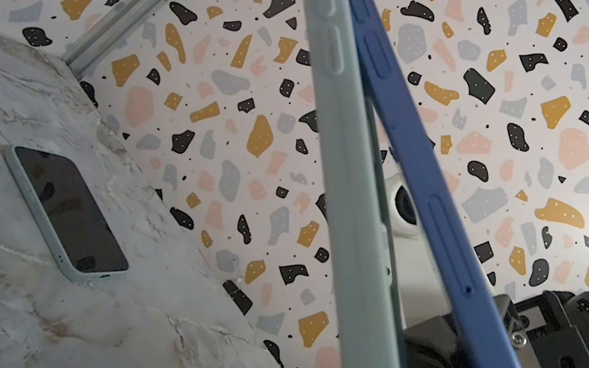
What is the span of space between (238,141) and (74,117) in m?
0.22

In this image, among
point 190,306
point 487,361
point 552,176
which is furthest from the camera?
point 552,176

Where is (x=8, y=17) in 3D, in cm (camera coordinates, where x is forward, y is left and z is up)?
(65.9, 37.1, 21.2)

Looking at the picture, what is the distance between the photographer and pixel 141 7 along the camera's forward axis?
740mm

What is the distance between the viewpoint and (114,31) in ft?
2.49

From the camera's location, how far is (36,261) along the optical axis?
0.43m

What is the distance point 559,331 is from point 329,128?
168 mm

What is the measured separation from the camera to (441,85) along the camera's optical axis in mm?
666

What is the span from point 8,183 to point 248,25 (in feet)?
1.34

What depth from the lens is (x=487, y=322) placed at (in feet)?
0.24

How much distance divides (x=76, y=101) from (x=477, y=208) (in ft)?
1.98

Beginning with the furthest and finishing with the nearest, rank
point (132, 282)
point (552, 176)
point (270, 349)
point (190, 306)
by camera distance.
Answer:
point (270, 349)
point (552, 176)
point (190, 306)
point (132, 282)

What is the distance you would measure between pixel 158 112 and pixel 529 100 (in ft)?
1.99

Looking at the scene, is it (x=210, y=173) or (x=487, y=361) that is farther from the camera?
(x=210, y=173)

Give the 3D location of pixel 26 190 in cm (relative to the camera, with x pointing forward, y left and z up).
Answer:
(46.5, 24.3, -0.4)

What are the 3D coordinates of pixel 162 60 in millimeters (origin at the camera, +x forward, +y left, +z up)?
(763, 206, 191)

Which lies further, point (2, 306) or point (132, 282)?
point (132, 282)

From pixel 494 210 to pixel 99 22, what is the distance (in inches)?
27.12

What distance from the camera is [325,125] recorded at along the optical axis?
0.08 m

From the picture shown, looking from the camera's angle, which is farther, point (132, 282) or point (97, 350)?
point (132, 282)

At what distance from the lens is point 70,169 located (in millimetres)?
530

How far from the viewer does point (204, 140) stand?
74.4 cm

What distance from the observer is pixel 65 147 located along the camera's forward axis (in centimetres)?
57.8
